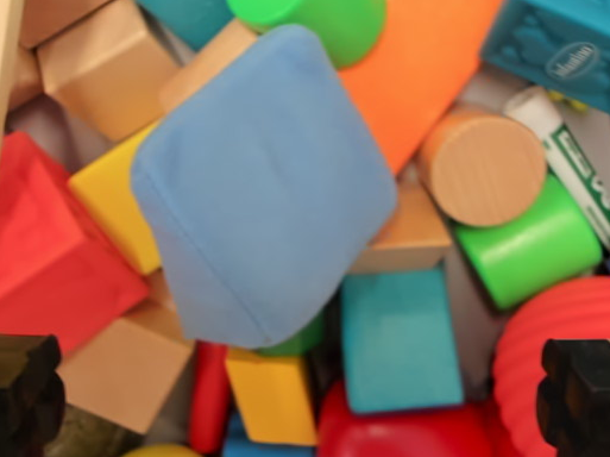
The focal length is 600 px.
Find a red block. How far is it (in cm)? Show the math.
Pixel: (435, 443)
Endpoints: (320, 431), (484, 431)
Size in the image = 484 − 320 = 164 px
Actual size ≈ 6.6 cm
Depth = focal length × actual size ÷ size in the image = 600 × 6.6 ÷ 164 = 24.1 cm
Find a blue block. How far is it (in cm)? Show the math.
Pixel: (264, 185)
Endpoints: (200, 91), (320, 309)
Size in the image = √((320 − 200)² + (309 − 91)²) = 249 px
Actual size ≈ 7.4 cm
Depth = focal length × actual size ÷ size in the image = 600 × 7.4 ÷ 249 = 17.8 cm
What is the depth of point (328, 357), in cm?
28.7
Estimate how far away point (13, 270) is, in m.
0.187
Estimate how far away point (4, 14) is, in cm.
18.0
